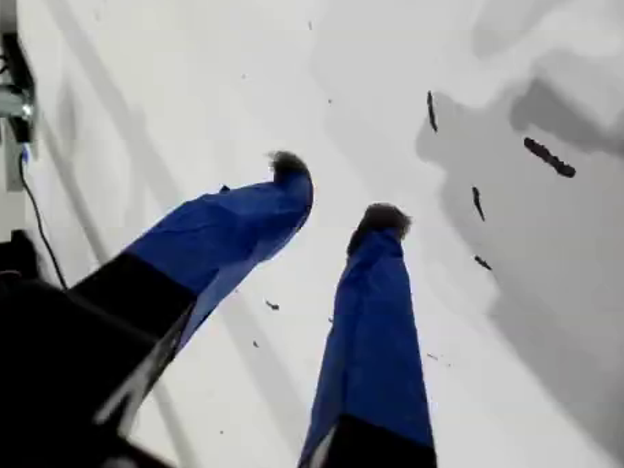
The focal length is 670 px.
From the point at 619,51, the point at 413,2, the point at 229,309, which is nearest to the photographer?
the point at 619,51

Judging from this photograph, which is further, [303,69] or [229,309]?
[229,309]

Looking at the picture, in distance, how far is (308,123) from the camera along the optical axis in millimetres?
252

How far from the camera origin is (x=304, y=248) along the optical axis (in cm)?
26.8

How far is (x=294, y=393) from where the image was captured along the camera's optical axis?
292 millimetres

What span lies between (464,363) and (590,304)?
0.169 feet

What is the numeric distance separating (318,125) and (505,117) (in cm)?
8.6

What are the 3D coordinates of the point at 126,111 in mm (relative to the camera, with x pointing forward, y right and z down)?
(396, -106, -70)

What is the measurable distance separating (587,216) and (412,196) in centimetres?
6.2

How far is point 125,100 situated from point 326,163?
19.0 centimetres

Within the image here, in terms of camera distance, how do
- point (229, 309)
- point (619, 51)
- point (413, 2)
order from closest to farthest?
1. point (619, 51)
2. point (413, 2)
3. point (229, 309)

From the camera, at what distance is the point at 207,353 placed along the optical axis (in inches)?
14.31

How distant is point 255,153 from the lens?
287 mm

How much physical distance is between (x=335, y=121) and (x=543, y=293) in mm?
99

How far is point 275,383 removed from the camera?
0.30 meters

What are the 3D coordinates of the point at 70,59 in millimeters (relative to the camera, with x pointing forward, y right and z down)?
(463, -159, -115)

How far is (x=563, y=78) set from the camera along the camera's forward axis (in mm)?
161

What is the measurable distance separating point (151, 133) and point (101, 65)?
7.4 cm

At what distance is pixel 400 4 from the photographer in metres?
0.20

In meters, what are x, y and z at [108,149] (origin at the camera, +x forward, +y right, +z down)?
(0.430, -0.126, -0.052)

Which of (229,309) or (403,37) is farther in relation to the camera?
(229,309)

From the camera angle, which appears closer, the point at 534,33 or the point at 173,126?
the point at 534,33

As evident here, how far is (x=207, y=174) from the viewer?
326 millimetres
